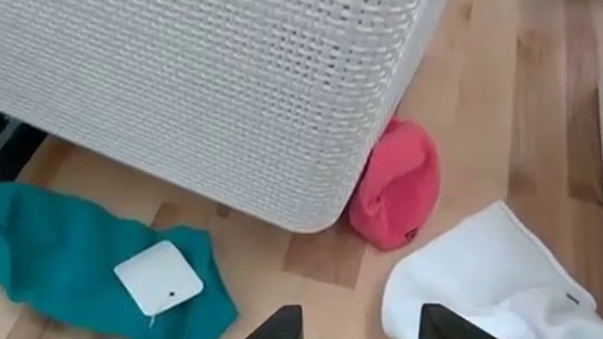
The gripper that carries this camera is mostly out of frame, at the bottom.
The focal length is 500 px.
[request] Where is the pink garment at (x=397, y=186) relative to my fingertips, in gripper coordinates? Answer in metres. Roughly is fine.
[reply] Shift 0.04 m to the right, 0.02 m down and 0.21 m forward.
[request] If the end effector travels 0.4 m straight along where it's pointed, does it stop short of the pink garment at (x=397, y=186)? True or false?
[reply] false
